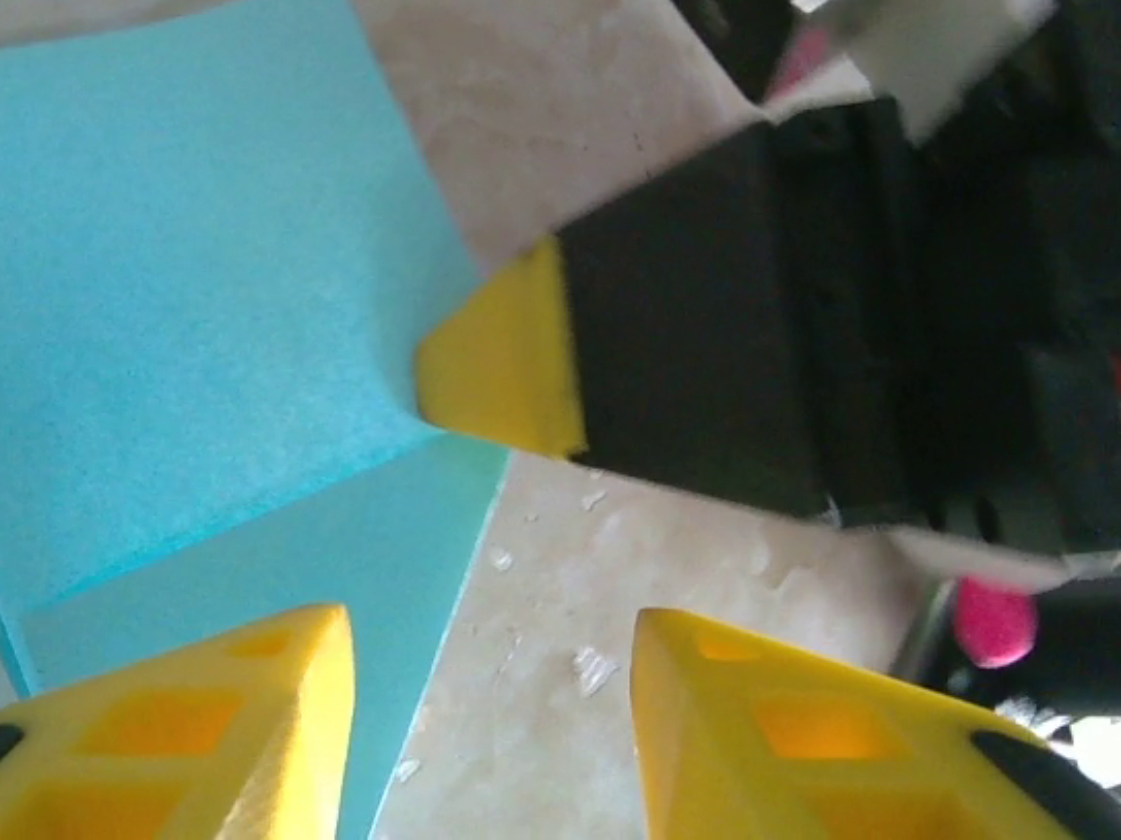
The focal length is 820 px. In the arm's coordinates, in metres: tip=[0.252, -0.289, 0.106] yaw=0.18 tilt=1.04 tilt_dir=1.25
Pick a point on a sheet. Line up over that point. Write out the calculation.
Sheet: pixel (149, 263)
Going straight down, the gripper lands at: (189, 662)
Gap right in the picture ≈ -0.026 m
Gap up in the picture ≈ 0.074 m
Picture right, in the arm's axes = (cos(yaw), sin(yaw)) = (cos(0.18), sin(0.18)) = (0.984, 0.179)
Picture up, in the arm's axes = (-sin(yaw), cos(yaw)) = (-0.179, 0.984)
Move = gap right · picture right + gap up · picture up = -0.026 · (0.984, 0.179) + 0.074 · (-0.179, 0.984) = (-0.039, 0.068) m
New position = tip + move = (0.252, -0.289) + (-0.039, 0.068) = (0.213, -0.221) m
Length of the move = √((-0.039)² + 0.068²) = 0.078 m
Lined up before moving (within 0.02 m)? 0.078 ≥ 0.02, so no
